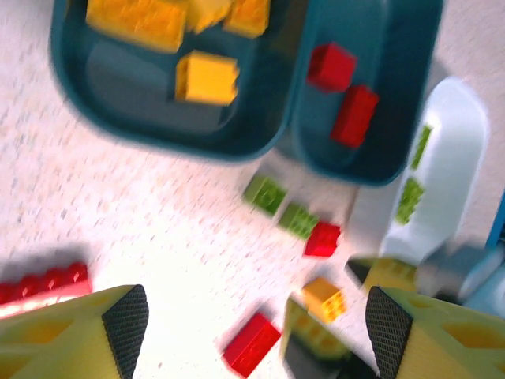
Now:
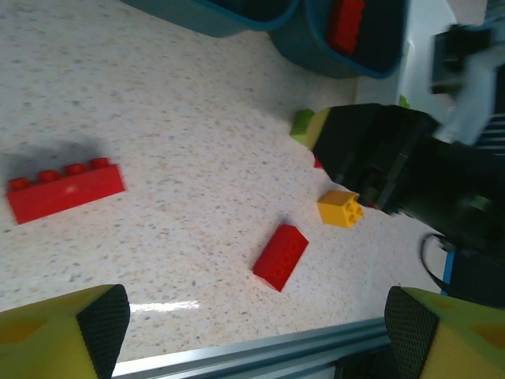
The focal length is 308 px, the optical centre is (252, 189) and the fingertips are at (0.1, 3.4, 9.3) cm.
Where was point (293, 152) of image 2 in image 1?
[281, 244]
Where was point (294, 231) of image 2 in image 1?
[269, 321]
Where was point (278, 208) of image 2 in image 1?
[257, 296]
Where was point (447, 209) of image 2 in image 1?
out of view
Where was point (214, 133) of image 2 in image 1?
[196, 231]
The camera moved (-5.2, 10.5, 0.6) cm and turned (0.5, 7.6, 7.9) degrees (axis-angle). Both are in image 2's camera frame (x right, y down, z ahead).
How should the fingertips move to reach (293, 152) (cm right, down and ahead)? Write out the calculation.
In image 1: (281, 244)
Lens distortion: small
With the camera's turn undone = (281, 244) rotated by (-0.5, -7.6, -7.9) degrees = (248, 245)
Shift in y = 245 - 152 = 93 px
Pixels from centre = 245 - 189 = 56 px
Depth = (focal length × move down - pixels from centre × move ahead) / shift = (308 × 10.5 - 56 × 0.6) / 93 = (3234 - 33.6) / 93 = 3200.4 / 93 = 34.4 cm
Right of the camera = (x - centre x) × depth / focal length = (293 - 252) × 34.4 / 308 = 4.6 cm
Down from the camera = (y - centre y) × depth / focal length = (152 - 189) × 34.4 / 308 = -4.1 cm
Offset = (right, down, depth) - fingertips = (4.6, -4.1, 34.4) - (0.1, 3.4, 9.3) = (4.5, -7.5, 25.1) cm
Between the fingers? no
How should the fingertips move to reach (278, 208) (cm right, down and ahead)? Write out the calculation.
In image 1: (257, 296)
Lens distortion: small
With the camera's turn undone = (257, 296) rotated by (-0.5, -7.6, -7.9) degrees = (231, 301)
Shift in y = 301 - 208 = 93 px
Pixels from centre = 301 - 189 = 112 px
Depth = (focal length × move down - pixels from centre × move ahead) / shift = (308 × 10.5 - 112 × 0.6) / 93 = (3234 - 67.2) / 93 = 3166.8 / 93 = 34.1 cm
Right of the camera = (x - centre x) × depth / focal length = (278 - 252) × 34.1 / 308 = 2.9 cm
Down from the camera = (y - centre y) × depth / focal length = (208 - 189) × 34.1 / 308 = 2.1 cm
Offset = (right, down, depth) - fingertips = (2.9, 2.1, 34.1) - (0.1, 3.4, 9.3) = (2.8, -1.3, 24.8) cm
Between the fingers? no
